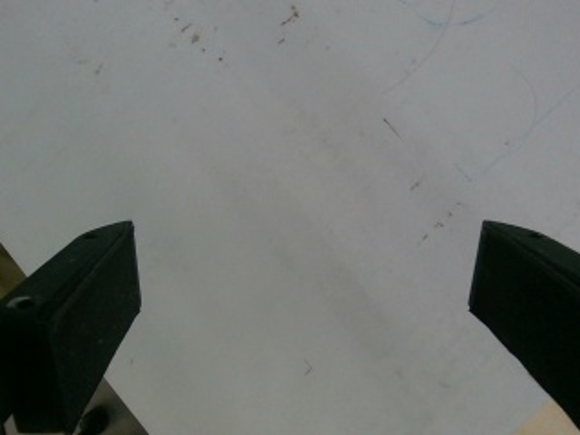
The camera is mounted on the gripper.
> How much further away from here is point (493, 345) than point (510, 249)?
5.9 inches
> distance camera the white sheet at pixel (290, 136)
9.8 inches
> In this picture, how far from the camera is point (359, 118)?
9.8 inches
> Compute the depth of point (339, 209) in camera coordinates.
9.6 inches
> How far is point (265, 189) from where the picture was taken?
9.7 inches
